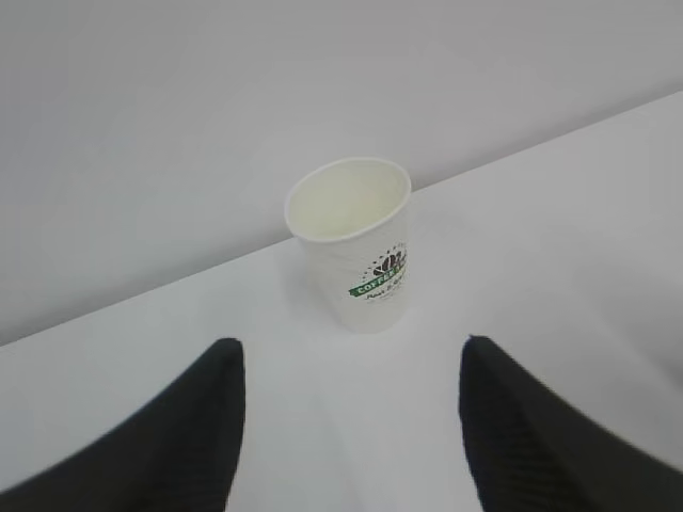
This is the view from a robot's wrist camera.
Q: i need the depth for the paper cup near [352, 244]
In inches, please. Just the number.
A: 12.8
